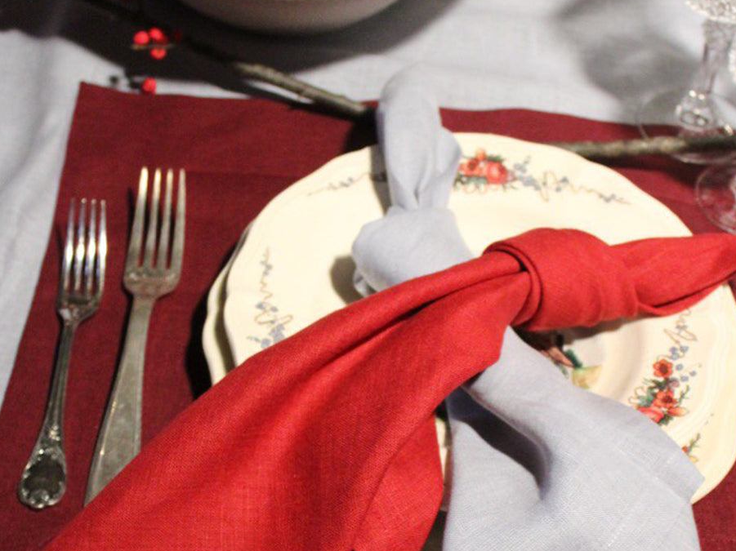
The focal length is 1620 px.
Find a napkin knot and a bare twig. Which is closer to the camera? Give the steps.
Napkin knot: pixel (570, 279), depth ≈ 71.3 cm
Bare twig: pixel (662, 144), depth ≈ 85.7 cm
Comparison: 71.3 < 85.7
Answer: napkin knot
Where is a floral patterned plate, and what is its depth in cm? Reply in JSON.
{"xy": [494, 209], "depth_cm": 80.6}
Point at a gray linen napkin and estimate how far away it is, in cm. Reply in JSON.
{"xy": [541, 523], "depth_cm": 64.9}
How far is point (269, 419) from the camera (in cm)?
66.9
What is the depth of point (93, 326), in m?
0.780
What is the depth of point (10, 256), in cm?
82.0
